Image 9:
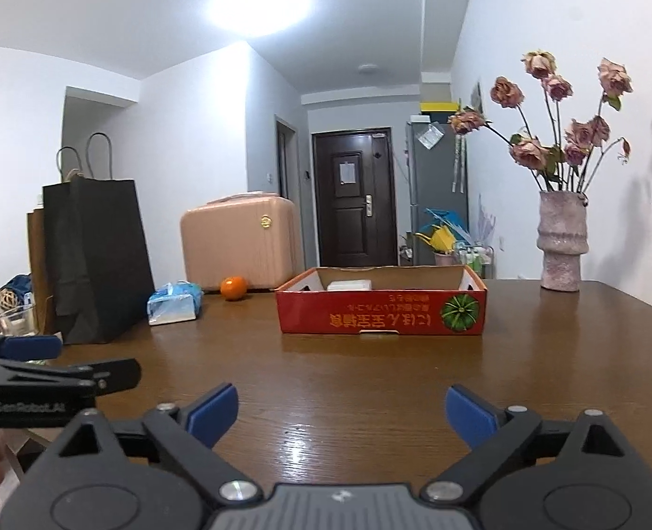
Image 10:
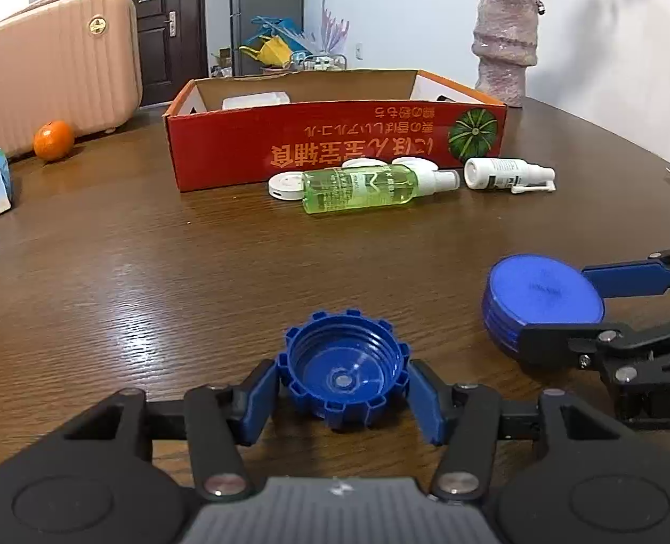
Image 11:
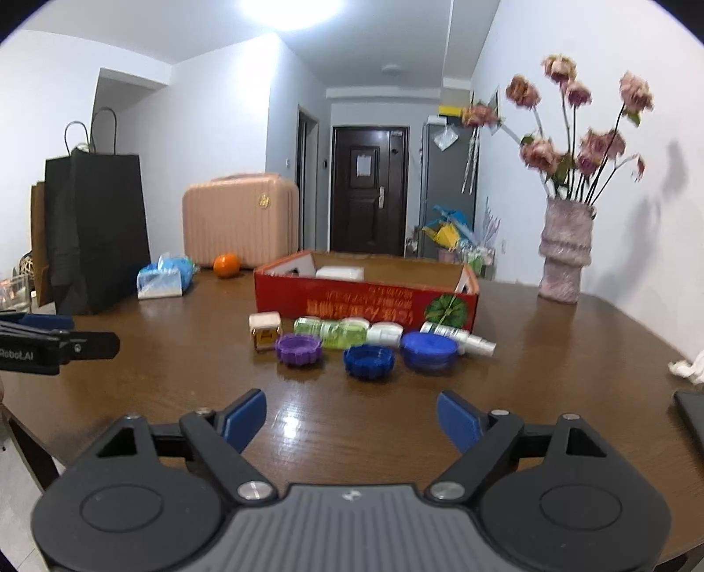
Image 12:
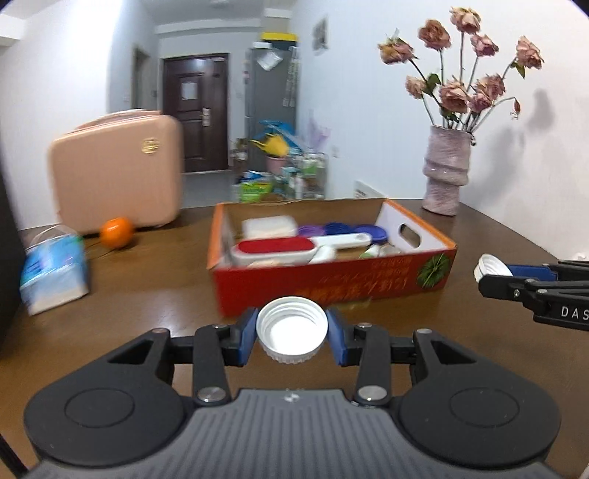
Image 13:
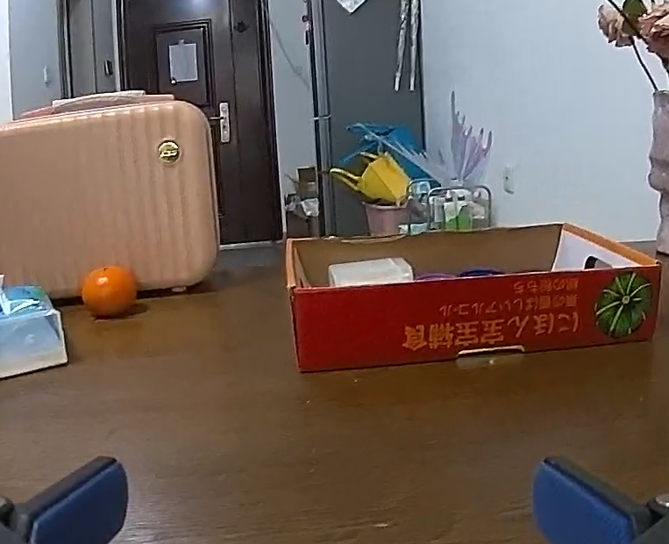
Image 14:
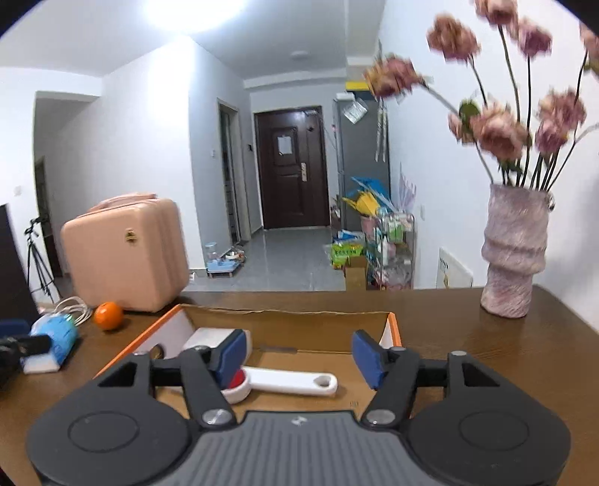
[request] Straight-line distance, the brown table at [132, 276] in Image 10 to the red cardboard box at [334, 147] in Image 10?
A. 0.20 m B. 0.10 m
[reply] A
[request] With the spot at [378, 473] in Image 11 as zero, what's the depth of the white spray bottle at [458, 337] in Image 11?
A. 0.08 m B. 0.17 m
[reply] B
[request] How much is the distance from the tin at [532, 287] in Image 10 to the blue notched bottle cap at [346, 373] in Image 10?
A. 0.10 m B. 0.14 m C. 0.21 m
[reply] A
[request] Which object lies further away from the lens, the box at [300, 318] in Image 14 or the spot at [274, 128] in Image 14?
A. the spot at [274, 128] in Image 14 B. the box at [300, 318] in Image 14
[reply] A
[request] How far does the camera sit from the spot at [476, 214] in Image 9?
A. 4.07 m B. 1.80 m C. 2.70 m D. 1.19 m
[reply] C
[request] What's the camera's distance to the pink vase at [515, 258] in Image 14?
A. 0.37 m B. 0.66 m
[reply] A
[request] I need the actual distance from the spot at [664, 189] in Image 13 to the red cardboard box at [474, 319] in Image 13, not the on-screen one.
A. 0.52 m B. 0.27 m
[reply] A
